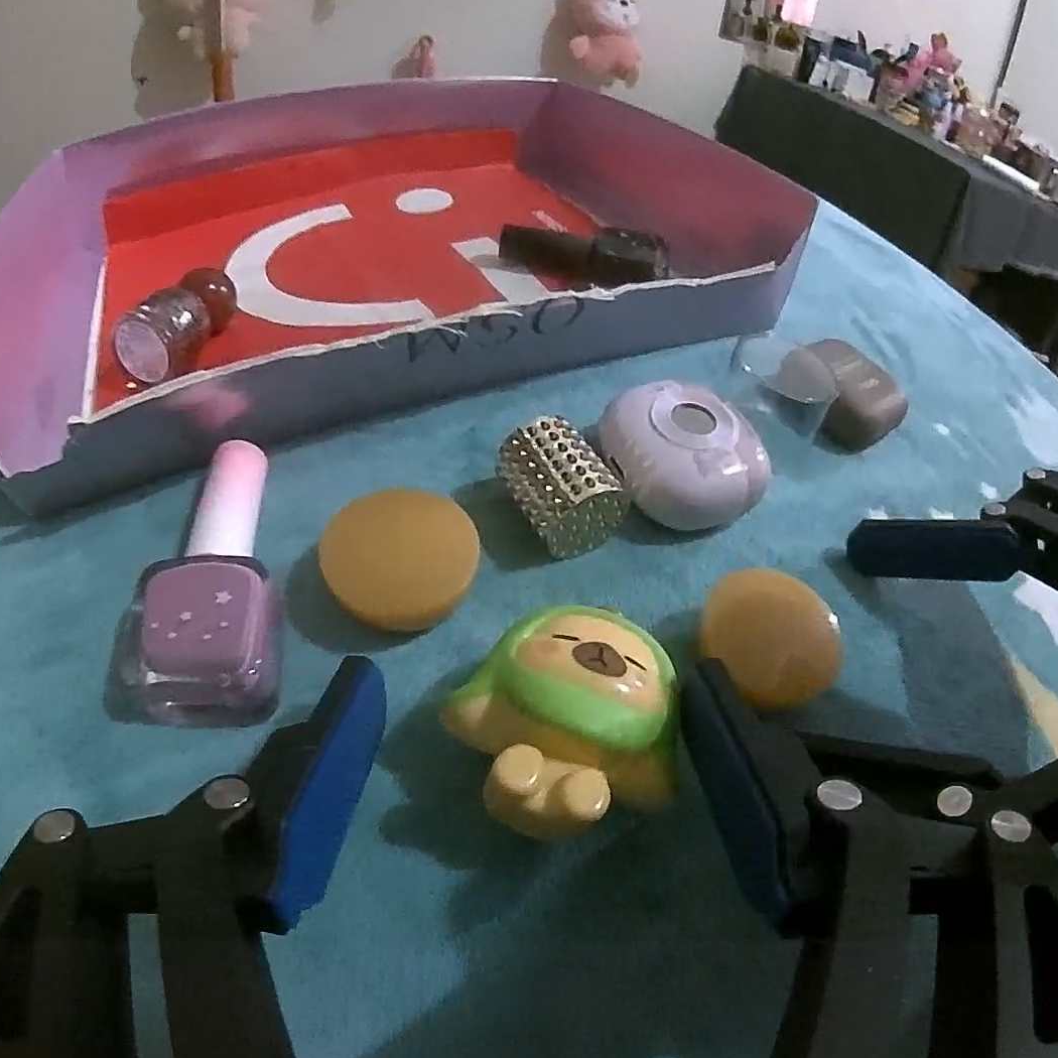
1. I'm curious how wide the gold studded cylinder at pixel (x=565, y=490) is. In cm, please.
about 2.5 cm
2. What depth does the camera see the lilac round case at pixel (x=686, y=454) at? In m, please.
about 0.167 m
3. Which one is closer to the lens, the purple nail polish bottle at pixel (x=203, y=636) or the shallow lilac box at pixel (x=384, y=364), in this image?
the purple nail polish bottle
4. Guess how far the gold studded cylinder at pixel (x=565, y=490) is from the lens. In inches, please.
about 6.1 in
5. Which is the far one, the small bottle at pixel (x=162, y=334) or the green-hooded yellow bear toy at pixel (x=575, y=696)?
the small bottle
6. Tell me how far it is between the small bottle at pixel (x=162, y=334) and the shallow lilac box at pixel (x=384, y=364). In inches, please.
about 3.3 in
